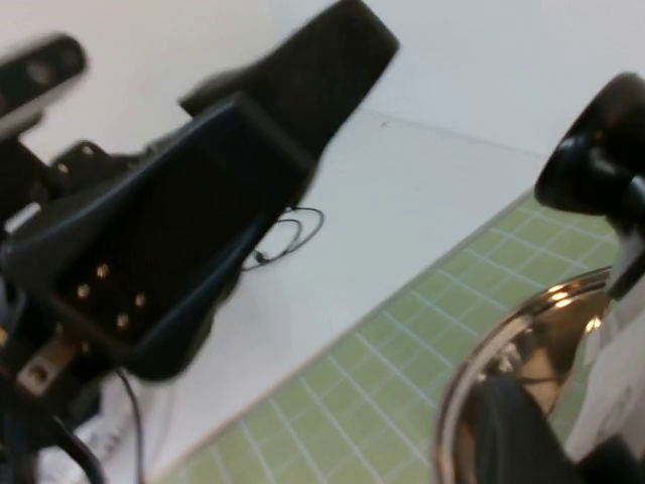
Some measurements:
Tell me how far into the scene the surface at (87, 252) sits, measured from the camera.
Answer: 14.5 cm
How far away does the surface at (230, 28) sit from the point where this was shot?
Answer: 111.6 cm
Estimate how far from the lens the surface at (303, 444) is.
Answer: 60.9 cm
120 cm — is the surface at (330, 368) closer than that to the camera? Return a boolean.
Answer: true
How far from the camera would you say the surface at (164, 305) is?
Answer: 15.5 cm
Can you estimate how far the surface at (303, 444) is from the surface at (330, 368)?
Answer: 9.9 cm
